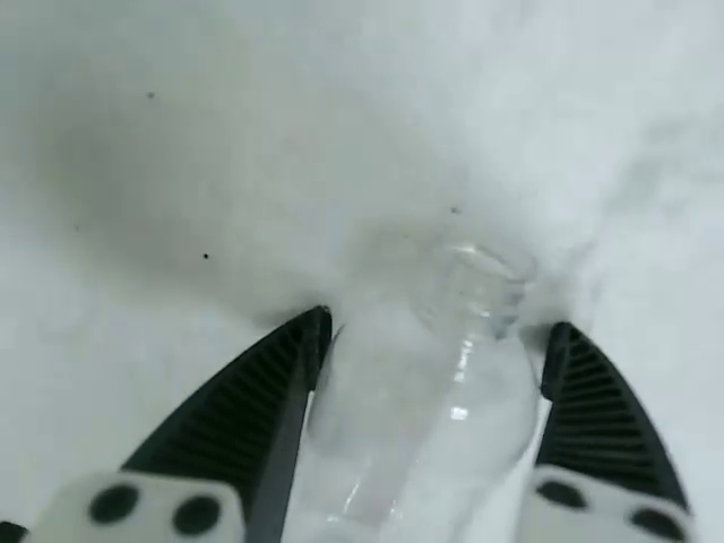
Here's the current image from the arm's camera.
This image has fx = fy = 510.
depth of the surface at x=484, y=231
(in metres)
0.117 metres

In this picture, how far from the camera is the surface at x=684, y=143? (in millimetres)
104 millimetres

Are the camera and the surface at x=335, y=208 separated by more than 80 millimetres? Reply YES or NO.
YES

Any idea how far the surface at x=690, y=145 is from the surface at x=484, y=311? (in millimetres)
56 millimetres

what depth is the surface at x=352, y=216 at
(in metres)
0.115 metres

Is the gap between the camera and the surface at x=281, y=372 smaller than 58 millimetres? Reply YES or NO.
NO

